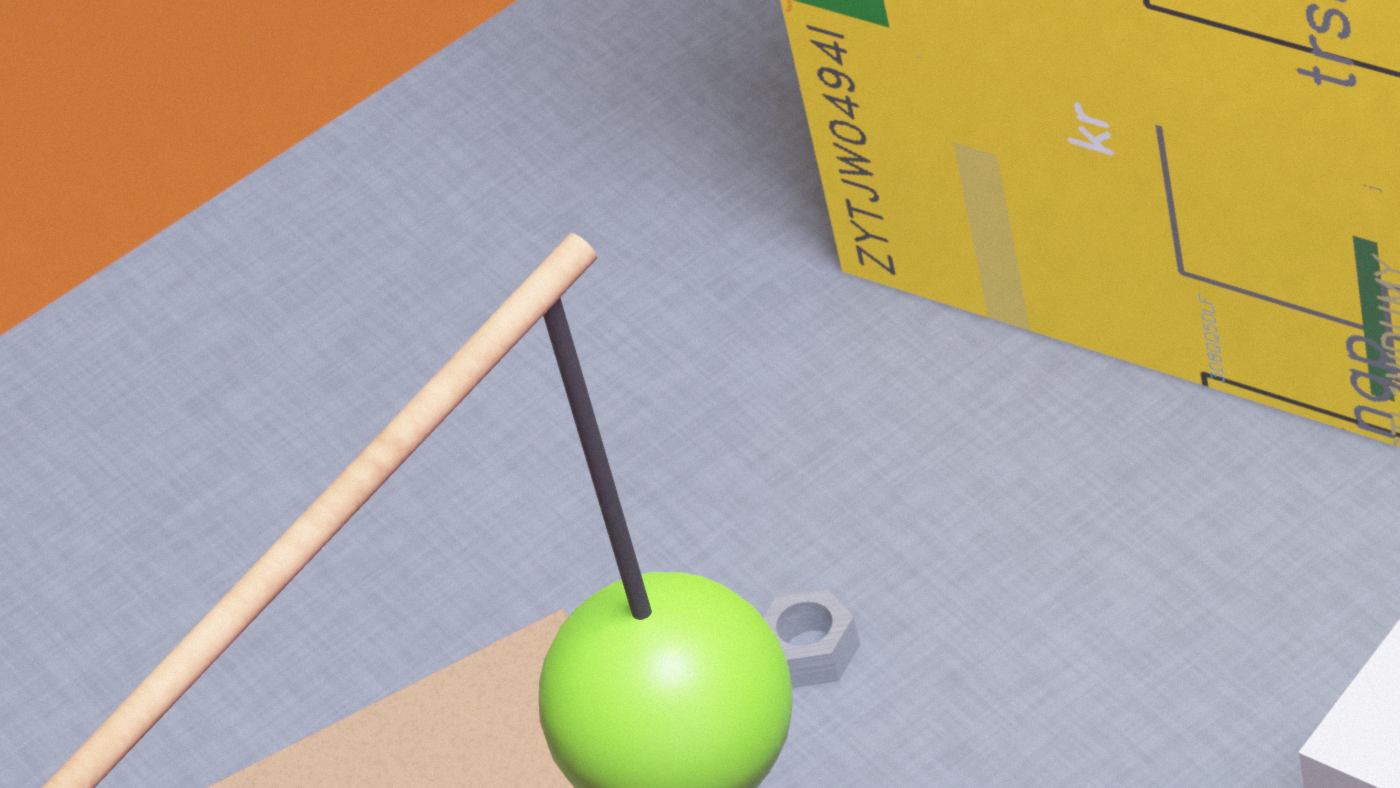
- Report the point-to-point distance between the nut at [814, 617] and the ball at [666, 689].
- 0.340 m
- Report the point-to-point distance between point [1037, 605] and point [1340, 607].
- 0.067 m
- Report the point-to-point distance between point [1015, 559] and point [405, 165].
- 0.214 m
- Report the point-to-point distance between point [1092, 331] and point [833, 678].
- 0.110 m
